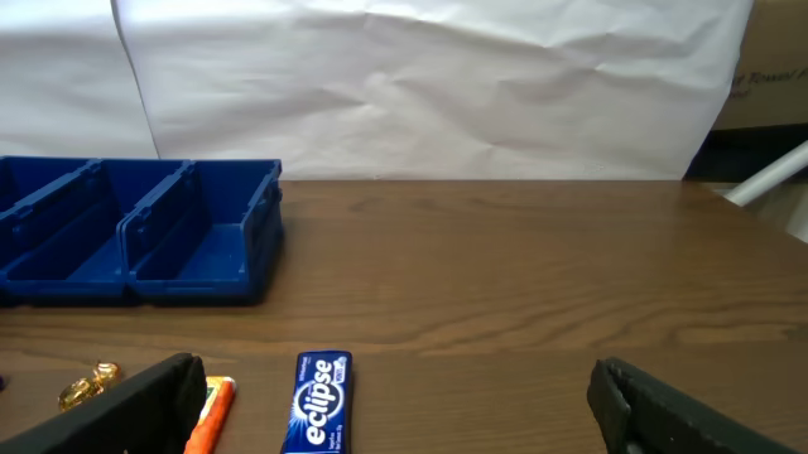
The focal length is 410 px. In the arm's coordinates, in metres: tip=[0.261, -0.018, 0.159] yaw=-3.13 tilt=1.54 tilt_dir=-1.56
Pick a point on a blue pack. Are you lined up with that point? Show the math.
Blue pack: at (318, 433)
Going straight down, the gripper lands: below the picture
Error right in the picture ~ -0.047 m
Error up in the picture ~ 0.078 m
Picture right, in the arm's axes = (cos(yaw), sin(yaw)) = (cos(-3.13), sin(-3.13)) = (-1.000, -0.012)
Picture up, in the arm's axes = (-sin(yaw), cos(yaw)) = (0.012, -1.000)
Move = error right * picture right + error up * picture up = -0.047 * (-1.000, -0.012) + 0.078 * (0.012, -1.000) = (0.048, -0.077) m
Target = tip + move = (0.261, -0.018) + (0.048, -0.077) = (0.309, -0.095) m
Distance to move = sqrt(0.048**2 + (-0.077)**2) = 0.091 m
Lined up (within 0.02 m)? 0.091 >= 0.02, so no
